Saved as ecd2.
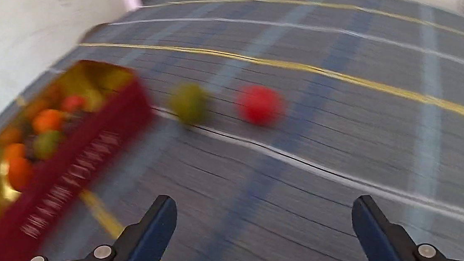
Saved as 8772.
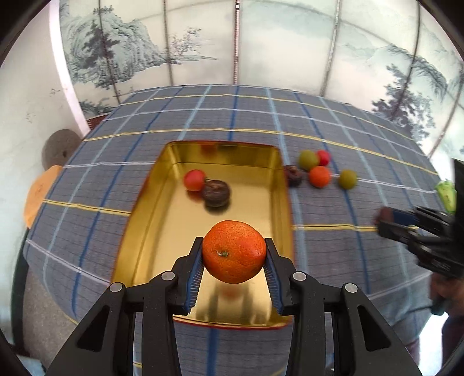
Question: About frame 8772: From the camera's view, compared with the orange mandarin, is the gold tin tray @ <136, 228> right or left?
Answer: Left.

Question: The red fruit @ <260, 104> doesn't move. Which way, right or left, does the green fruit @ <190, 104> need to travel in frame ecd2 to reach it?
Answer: Right.

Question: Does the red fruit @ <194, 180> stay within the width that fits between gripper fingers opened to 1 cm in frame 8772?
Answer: No.

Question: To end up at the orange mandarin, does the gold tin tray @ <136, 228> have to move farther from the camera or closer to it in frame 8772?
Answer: Closer.

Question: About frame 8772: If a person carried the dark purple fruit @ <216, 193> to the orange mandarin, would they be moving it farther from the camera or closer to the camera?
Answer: Closer.

